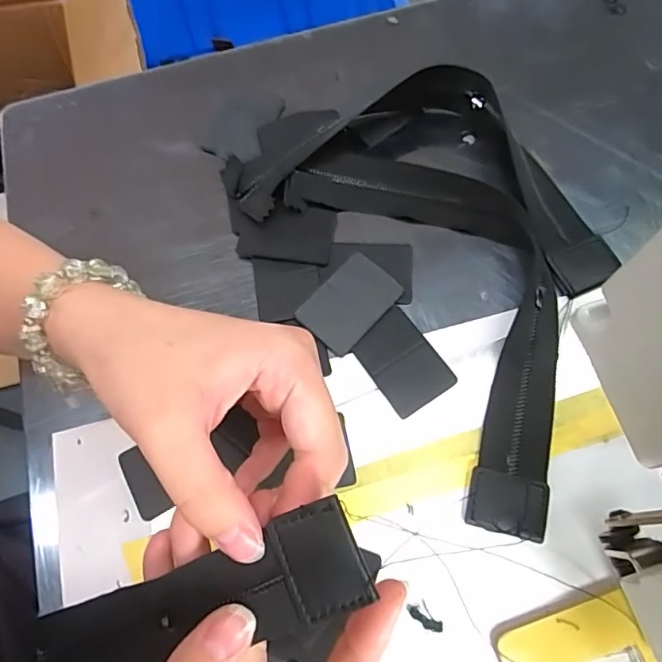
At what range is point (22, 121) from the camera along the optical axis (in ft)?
1.104

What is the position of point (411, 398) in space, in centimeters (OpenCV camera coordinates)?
(4.0, 3.4, 26.0)

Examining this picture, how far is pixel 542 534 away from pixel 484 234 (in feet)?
0.514

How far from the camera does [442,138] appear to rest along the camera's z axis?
339 mm

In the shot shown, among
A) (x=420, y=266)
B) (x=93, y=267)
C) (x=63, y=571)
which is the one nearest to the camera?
(x=93, y=267)

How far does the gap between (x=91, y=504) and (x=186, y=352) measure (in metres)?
0.123

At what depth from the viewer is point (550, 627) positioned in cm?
21.6

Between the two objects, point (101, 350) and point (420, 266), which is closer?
point (101, 350)

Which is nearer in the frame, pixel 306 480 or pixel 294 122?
pixel 306 480

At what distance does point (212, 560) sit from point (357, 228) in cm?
19.2

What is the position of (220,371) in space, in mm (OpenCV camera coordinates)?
(-38, 14, 177)

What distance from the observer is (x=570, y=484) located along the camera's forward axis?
0.797 ft

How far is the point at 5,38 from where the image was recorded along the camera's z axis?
2.179 feet

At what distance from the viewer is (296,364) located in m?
0.181

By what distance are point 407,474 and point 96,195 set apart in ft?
0.801

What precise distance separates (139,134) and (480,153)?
220 millimetres

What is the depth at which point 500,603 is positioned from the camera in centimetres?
22.6

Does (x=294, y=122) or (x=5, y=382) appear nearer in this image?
(x=294, y=122)

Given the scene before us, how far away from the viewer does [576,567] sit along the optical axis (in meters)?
0.230

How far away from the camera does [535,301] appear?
0.858ft

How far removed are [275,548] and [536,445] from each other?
0.463 ft

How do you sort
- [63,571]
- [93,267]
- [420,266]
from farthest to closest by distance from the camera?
[420,266]
[63,571]
[93,267]

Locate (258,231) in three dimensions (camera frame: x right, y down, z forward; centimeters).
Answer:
(-4.1, -5.6, 29.4)
